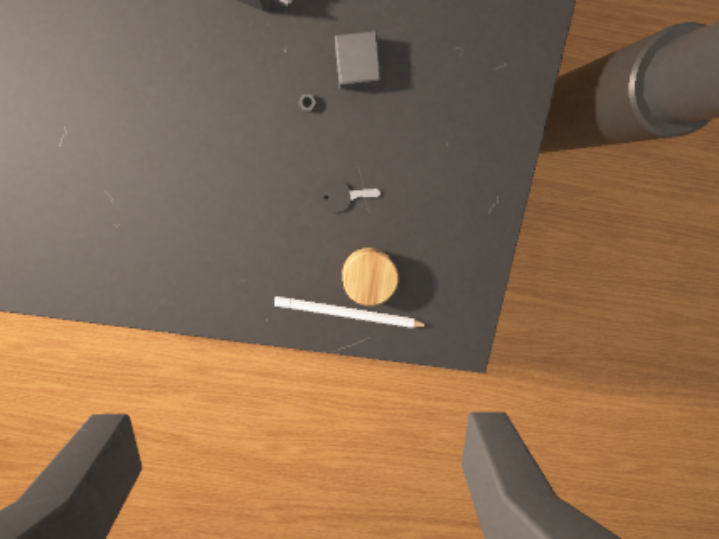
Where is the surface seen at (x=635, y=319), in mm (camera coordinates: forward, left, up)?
(1124, -696, -126)

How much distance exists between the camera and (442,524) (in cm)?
121.7

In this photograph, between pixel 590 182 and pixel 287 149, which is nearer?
pixel 287 149

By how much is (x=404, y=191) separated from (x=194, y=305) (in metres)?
0.225

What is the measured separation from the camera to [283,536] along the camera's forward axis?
1196 mm

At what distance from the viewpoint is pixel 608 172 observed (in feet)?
3.430

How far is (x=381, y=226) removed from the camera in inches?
16.23

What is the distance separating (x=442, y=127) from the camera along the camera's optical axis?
15.66 inches

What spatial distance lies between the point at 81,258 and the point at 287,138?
218 millimetres

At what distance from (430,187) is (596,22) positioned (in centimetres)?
85.4

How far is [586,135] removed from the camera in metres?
0.477

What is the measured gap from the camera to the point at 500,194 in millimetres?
413

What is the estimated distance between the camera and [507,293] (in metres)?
1.091

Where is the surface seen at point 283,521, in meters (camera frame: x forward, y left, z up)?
(1.186, 0.209, -0.693)

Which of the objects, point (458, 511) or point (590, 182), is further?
point (458, 511)

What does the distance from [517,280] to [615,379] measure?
0.391 meters

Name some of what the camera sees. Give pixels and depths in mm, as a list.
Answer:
- key (340, 196): 401 mm
- pencil (347, 312): 418 mm
- cylinder (369, 277): 394 mm
- block (357, 59): 364 mm
